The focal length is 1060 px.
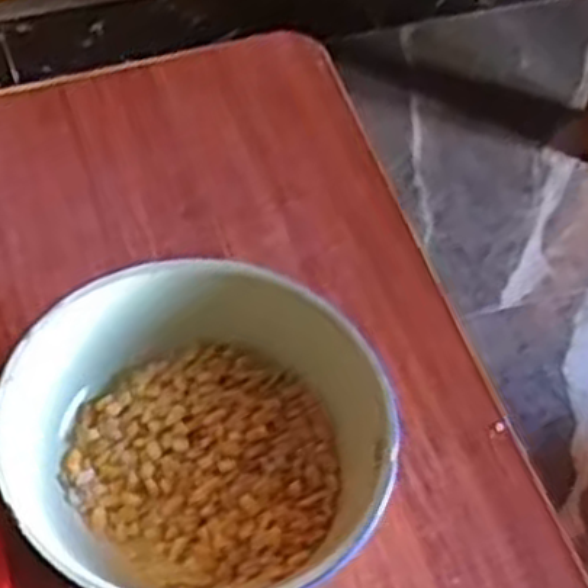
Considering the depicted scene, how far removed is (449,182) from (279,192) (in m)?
0.94

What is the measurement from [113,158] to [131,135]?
23 mm

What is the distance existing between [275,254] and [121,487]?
18.9 centimetres

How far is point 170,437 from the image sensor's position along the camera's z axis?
1.874 ft

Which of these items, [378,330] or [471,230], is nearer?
[378,330]

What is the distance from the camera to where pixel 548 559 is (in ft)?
1.86

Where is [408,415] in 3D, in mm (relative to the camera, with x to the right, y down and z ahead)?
(66, 71, 617)

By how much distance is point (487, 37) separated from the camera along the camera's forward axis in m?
1.75

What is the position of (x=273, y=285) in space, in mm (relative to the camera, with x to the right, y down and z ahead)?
(-11, -4, 575)

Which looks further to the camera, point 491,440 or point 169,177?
point 169,177

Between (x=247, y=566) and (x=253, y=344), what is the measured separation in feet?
0.43

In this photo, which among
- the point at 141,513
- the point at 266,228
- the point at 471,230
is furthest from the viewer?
the point at 471,230

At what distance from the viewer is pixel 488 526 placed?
576 mm

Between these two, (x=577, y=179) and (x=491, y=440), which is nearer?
(x=491, y=440)

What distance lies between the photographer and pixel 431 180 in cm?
153.7

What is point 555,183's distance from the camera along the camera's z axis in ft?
5.31

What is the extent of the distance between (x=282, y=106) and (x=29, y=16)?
3.140 ft

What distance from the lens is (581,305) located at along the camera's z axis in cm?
146.3

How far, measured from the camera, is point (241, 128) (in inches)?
28.79

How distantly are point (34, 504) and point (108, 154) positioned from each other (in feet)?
0.93

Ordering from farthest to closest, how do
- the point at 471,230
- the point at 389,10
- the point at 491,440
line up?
the point at 389,10 → the point at 471,230 → the point at 491,440

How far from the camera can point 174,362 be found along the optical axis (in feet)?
1.96

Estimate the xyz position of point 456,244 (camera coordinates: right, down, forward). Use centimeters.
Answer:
(22.5, -6.5, 153.8)
